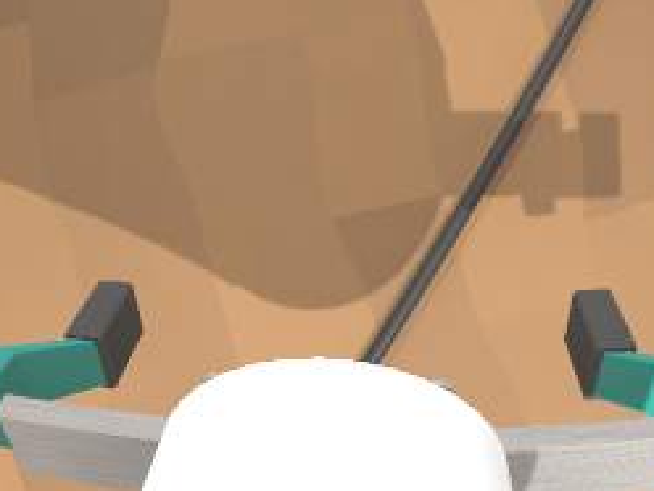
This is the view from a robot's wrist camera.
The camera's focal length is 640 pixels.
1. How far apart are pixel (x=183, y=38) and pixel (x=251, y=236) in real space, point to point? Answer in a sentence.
It comes to 67 millimetres.
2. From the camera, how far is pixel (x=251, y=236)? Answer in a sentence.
It's about 193 millimetres away.
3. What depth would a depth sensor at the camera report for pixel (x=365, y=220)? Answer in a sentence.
That's 191 millimetres.
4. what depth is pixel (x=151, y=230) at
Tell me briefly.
Depth: 196 millimetres.
